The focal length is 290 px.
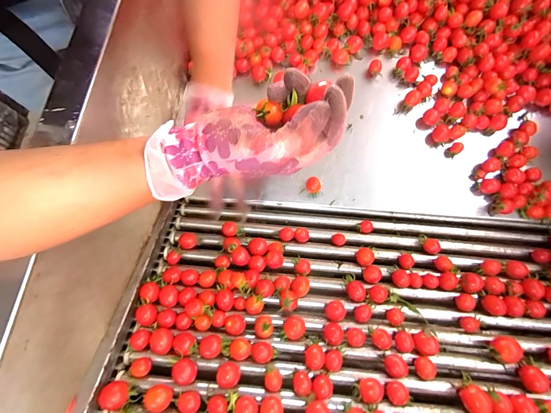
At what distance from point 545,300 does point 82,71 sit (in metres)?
0.693

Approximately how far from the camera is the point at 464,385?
356 mm

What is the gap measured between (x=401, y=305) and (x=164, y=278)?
35.8cm

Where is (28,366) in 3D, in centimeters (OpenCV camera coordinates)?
(-21.4, 13.8, 25.1)

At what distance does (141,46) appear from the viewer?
0.392 metres

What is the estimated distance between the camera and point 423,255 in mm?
499

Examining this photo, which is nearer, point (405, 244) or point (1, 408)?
point (1, 408)

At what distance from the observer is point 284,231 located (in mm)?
501

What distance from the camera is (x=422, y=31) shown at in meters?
0.555

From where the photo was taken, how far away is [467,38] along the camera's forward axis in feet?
1.757

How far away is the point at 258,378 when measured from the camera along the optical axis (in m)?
0.384

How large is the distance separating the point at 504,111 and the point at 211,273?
0.597m

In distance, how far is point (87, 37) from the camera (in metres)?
0.327

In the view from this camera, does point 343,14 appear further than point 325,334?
Yes

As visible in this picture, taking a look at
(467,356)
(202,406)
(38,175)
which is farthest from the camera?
(467,356)

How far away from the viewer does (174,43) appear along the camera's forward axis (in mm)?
492

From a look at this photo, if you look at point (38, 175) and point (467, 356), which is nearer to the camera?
point (38, 175)

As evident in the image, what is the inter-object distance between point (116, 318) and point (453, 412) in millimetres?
434

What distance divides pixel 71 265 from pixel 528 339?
0.597 metres

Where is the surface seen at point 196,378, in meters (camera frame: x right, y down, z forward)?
(-0.101, 0.219, 0.369)

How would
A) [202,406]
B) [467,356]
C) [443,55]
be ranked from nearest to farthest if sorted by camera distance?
[202,406]
[467,356]
[443,55]

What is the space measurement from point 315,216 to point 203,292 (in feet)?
0.791

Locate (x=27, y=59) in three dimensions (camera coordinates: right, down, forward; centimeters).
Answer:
(-39.1, -23.2, 45.5)
